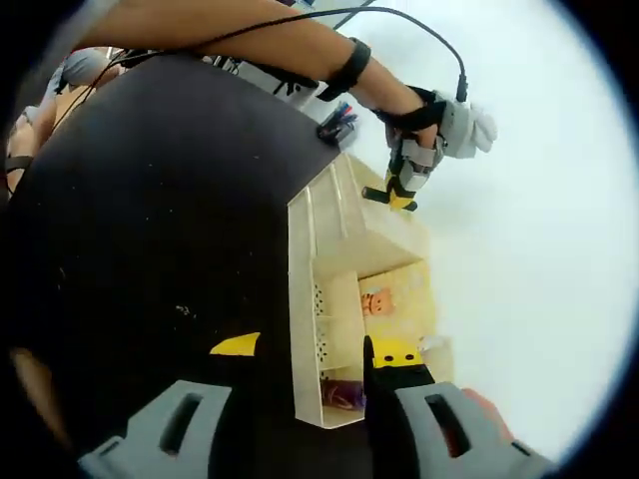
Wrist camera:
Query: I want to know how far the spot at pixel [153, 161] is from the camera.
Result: 22.1 cm
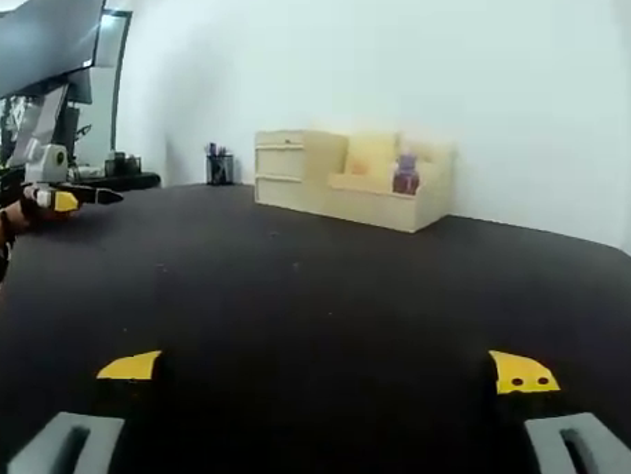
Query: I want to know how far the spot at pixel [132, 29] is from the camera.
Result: 167.9 cm
